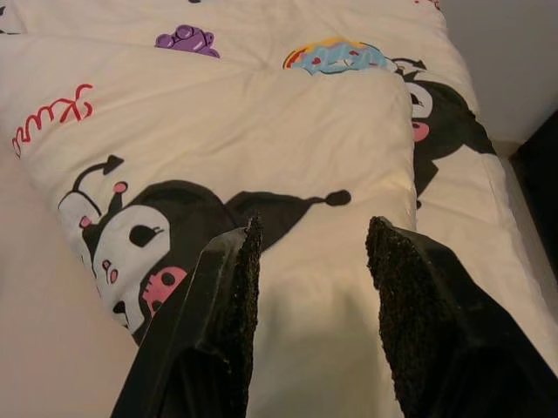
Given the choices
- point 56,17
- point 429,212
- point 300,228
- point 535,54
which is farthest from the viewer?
point 535,54

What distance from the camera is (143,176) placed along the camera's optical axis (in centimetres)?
28.2

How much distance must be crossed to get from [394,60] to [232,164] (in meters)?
0.328

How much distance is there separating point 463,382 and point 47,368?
1.113 ft

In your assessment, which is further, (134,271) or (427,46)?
(427,46)

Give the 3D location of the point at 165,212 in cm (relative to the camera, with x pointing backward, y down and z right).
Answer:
(-26.2, 0.4, -8.4)

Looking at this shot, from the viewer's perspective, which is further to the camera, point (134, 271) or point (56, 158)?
point (56, 158)

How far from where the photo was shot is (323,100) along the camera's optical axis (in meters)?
0.309

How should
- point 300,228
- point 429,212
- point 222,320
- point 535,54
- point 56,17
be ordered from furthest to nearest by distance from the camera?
point 535,54 → point 56,17 → point 429,212 → point 300,228 → point 222,320

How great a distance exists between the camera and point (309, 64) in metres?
0.474

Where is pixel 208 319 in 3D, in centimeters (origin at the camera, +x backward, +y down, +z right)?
(-6.4, 2.0, -1.3)

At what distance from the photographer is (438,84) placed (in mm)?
452

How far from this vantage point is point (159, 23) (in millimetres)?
489

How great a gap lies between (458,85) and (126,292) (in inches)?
17.61

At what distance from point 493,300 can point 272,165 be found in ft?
0.717

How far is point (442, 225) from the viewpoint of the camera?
344mm

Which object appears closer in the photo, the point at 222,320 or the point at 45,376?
the point at 222,320

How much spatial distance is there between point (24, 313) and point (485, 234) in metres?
0.428

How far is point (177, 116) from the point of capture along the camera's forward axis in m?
0.313

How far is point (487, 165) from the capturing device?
387 millimetres

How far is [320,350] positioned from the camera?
0.196 meters

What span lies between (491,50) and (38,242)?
3.236 ft

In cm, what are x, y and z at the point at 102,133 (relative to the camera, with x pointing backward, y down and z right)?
(-30.9, -6.4, -15.4)
